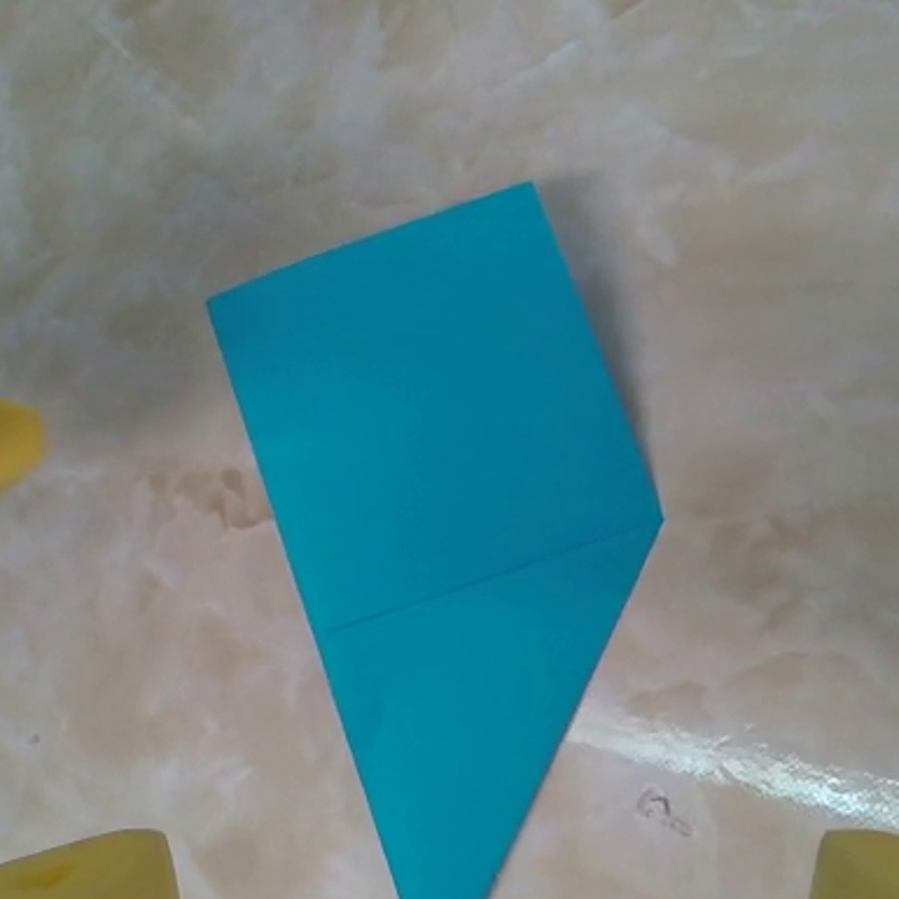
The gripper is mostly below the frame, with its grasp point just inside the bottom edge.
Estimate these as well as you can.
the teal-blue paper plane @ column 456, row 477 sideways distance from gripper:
0.9 centimeters to the left
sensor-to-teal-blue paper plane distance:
23.3 centimeters
